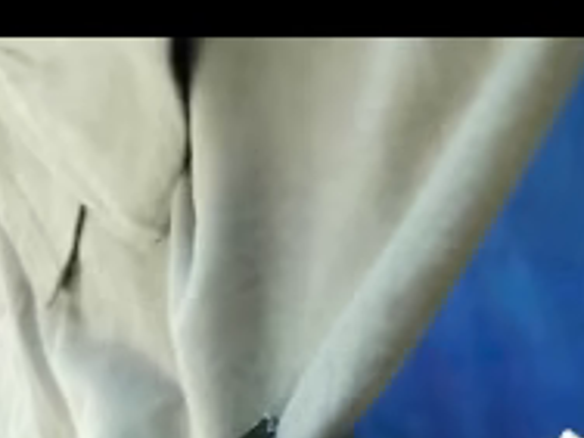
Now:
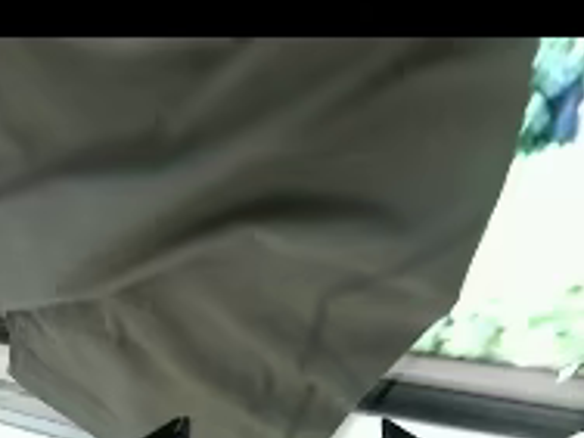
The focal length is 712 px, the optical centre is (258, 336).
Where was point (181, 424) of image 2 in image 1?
on the gripper
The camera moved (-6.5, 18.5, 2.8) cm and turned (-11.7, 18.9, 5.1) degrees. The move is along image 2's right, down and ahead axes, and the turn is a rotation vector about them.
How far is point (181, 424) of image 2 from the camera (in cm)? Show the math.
Match in image 1: it moves with the camera, so can't triangulate
Estimated depth ≈ 19.1 cm
